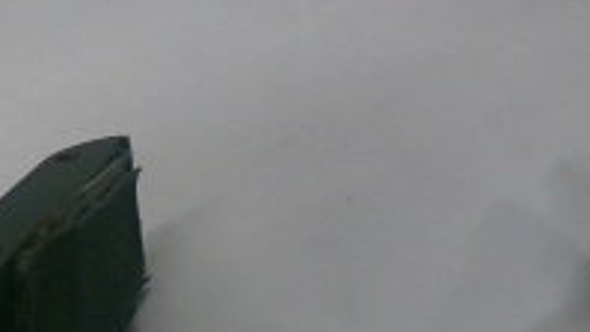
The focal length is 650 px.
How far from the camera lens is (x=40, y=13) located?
5.68 inches

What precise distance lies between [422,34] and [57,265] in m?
0.095

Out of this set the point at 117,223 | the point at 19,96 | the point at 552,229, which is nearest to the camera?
the point at 117,223

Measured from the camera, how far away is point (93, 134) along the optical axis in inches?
4.87

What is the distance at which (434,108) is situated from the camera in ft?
0.411

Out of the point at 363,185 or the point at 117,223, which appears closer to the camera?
the point at 117,223

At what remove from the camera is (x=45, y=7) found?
146mm

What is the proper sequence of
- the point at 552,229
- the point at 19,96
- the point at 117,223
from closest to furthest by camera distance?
the point at 117,223 < the point at 552,229 < the point at 19,96

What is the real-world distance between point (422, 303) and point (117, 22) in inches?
3.49

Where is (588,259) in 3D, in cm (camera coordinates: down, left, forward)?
(1.6, -4.9, 10.5)

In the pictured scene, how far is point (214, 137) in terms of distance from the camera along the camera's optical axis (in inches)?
4.81

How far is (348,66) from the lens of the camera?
132 millimetres

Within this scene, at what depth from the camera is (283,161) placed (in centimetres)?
11.8

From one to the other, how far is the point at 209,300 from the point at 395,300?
0.098 feet

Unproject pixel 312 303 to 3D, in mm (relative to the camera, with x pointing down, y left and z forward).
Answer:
(22, -3, 102)

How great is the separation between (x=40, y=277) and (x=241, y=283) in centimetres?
4.3

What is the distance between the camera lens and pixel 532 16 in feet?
0.461

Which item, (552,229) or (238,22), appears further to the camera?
(238,22)

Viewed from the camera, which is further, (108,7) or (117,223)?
(108,7)

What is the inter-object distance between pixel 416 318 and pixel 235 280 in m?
0.030

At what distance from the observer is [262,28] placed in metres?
0.140

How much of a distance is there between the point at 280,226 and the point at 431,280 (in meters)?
0.027

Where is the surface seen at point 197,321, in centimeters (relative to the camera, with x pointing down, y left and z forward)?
(2.4, 1.5, 10.1)
